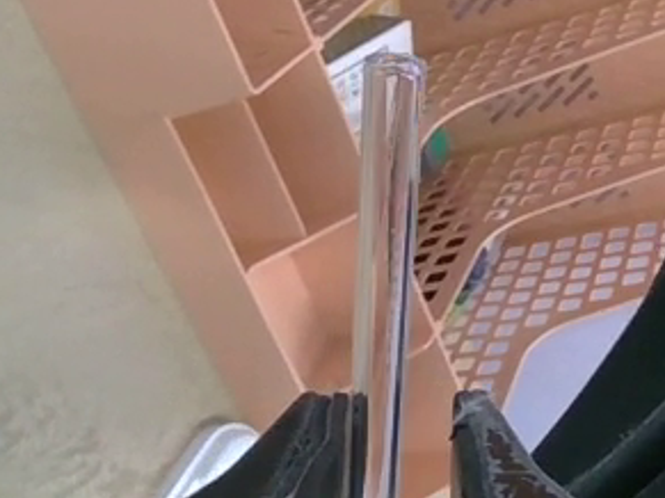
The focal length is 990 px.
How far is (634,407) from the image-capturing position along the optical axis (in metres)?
0.181

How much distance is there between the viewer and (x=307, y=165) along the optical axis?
48.1 cm

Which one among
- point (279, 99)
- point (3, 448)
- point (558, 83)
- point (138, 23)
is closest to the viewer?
point (3, 448)

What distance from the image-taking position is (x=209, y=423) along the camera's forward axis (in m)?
0.485

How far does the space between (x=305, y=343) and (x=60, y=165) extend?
0.156 metres

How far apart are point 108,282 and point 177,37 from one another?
113mm

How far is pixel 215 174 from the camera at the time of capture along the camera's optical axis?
1.498 feet

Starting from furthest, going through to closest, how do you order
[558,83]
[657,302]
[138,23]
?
1. [558,83]
2. [138,23]
3. [657,302]

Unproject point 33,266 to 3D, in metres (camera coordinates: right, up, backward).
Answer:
(-0.119, -0.007, -0.413)

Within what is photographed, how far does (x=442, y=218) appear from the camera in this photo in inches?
25.29

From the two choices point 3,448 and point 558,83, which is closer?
point 3,448

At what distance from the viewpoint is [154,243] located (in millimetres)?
471

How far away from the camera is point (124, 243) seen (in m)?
0.459

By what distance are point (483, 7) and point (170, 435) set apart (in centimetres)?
37.0

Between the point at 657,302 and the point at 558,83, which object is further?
the point at 558,83

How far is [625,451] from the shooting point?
176mm

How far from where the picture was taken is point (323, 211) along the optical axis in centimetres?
48.1

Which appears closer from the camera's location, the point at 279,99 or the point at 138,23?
the point at 138,23

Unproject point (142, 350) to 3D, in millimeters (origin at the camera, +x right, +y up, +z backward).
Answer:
(-84, -46, -456)

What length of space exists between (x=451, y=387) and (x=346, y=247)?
0.092 meters

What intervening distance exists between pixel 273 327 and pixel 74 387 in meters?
0.095

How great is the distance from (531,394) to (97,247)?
0.432 m

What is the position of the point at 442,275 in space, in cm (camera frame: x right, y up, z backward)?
(6.7, -1.6, -58.5)
